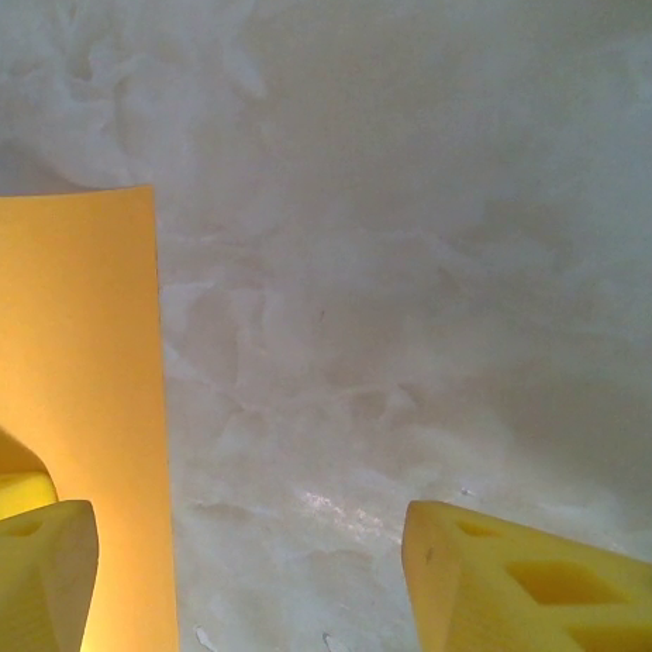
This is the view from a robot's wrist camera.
how far is the sheet @ (51, 342) off the gripper centerline, left or right?
1) left by 6.3 cm
2) right by 6.3 cm
=> 1
Suppose you drive the end effector forward by 15 cm. Would you still come up short of the sheet @ (51, 342)?
1) Yes
2) No
=> 2
